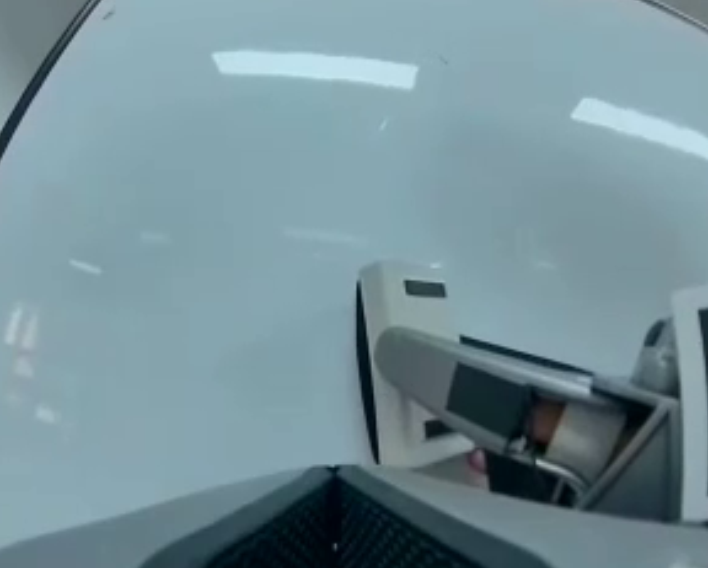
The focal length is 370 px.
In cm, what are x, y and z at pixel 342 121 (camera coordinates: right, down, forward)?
(-0.8, -13.7, 29.7)

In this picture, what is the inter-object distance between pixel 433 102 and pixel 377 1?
15.2 cm

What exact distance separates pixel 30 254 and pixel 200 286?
16.1cm

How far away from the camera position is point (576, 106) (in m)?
0.323

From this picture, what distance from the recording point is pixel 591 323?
273mm

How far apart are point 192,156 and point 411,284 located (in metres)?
0.213

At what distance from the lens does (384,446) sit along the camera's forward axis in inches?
7.19

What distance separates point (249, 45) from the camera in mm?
316

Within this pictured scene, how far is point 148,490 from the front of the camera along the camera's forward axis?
217 mm

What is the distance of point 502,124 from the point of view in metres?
0.307

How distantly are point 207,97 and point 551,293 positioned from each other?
336 millimetres

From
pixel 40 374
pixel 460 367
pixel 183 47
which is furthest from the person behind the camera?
pixel 183 47

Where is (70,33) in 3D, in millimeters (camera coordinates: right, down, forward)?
(-317, -287, 300)

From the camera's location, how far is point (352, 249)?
27.0 cm

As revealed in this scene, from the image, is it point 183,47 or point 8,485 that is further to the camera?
point 183,47

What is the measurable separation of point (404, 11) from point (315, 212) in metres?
0.257

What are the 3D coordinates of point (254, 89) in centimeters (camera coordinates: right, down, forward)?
(-8.7, -17.6, 30.2)

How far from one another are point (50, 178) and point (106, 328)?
0.158 metres

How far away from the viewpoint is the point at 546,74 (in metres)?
0.331

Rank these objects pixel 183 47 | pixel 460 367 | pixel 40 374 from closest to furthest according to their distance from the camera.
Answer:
1. pixel 460 367
2. pixel 40 374
3. pixel 183 47

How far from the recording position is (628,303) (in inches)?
10.99

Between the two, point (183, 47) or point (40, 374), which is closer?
point (40, 374)

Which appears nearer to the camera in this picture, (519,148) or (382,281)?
(382,281)
